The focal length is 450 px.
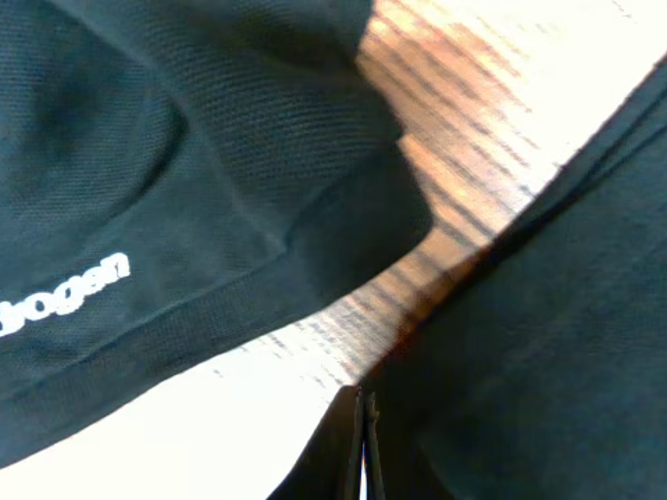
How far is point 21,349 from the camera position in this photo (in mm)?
115

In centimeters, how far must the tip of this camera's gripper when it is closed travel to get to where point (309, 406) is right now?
2.6

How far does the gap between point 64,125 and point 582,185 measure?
0.372 ft

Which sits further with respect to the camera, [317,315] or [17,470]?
[17,470]

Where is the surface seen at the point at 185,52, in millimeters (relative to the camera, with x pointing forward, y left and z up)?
(66, 21, 28)

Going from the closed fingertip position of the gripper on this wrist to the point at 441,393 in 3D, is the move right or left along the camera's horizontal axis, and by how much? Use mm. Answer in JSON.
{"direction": "right", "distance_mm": 20}

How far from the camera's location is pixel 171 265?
0.369 ft

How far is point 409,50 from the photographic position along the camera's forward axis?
0.106 meters

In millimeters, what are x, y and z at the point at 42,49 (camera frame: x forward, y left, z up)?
(90, 55, 38)

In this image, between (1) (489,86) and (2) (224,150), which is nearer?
(2) (224,150)

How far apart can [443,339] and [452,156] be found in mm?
44

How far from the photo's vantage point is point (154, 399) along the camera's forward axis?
12.6cm

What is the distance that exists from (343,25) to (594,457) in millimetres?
118

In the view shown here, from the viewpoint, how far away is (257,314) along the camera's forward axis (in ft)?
0.358

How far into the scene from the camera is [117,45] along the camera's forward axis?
7.0 cm

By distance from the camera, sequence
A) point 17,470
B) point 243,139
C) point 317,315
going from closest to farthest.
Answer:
point 243,139 < point 317,315 < point 17,470

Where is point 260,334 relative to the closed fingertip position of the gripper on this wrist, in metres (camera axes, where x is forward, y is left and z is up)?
(0.015, 0.024, 0.014)

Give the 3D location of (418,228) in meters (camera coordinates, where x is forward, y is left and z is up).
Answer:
(0.070, -0.014, 0.003)

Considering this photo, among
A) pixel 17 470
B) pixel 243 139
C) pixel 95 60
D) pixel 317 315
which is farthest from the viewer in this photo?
pixel 17 470

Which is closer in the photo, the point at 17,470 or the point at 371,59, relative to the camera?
the point at 371,59

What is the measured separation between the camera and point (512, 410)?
0.346 ft

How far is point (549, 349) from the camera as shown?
0.337ft

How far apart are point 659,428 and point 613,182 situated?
0.059 meters

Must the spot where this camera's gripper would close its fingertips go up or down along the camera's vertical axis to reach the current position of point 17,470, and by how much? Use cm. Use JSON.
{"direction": "down", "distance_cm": 3.0}

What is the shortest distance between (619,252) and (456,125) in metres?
0.047

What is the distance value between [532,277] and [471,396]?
32mm

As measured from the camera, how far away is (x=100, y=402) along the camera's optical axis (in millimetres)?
112
